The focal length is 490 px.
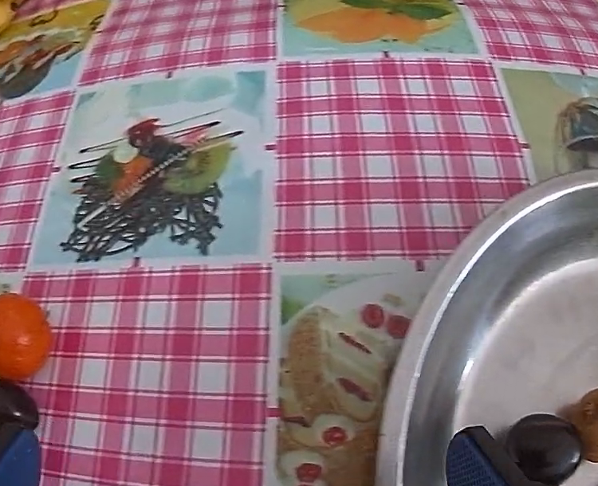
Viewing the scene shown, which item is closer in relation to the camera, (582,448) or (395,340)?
(582,448)

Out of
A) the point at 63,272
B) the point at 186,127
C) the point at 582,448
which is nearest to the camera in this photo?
the point at 582,448

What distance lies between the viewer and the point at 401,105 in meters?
0.24

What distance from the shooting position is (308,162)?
0.23 meters

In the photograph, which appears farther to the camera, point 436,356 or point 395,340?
point 395,340

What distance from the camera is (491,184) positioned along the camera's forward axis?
0.719ft

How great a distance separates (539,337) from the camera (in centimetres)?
18.1

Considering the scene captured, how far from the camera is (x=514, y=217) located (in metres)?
0.17

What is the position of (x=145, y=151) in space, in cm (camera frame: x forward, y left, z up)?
(24.4, 7.9, 4.9)

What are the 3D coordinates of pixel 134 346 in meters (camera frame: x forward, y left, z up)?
(0.192, 0.068, -0.043)

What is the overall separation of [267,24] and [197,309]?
18.8cm

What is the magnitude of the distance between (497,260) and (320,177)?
9.1cm

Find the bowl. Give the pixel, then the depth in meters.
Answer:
(494, 273), 0.176 meters

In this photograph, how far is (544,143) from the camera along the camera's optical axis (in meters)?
0.23

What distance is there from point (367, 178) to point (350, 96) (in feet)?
0.17

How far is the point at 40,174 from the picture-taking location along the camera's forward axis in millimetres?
244

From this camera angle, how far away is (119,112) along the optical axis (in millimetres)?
259

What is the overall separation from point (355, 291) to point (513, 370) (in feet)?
0.24

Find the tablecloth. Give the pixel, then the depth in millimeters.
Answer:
(151, 345), 192 millimeters
